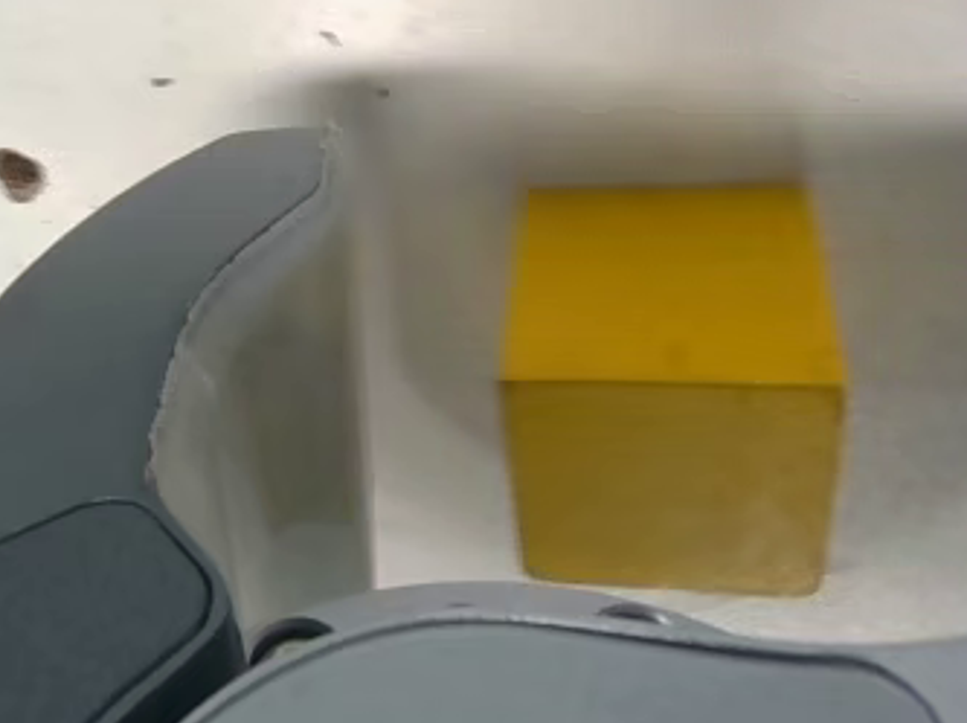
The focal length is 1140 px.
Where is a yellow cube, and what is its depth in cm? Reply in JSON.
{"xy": [675, 378], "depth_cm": 13.3}
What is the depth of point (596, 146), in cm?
16.0
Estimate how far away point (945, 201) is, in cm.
15.4
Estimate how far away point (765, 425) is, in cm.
13.4
